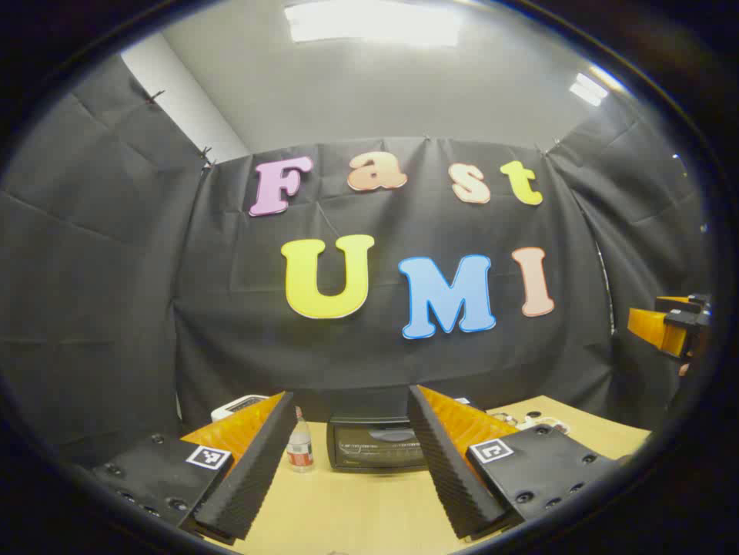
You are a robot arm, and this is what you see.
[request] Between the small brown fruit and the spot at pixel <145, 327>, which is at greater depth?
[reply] not in this picture
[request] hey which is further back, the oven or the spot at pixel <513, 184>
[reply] spot at pixel <513, 184>
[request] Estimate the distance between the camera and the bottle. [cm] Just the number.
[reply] 42.3
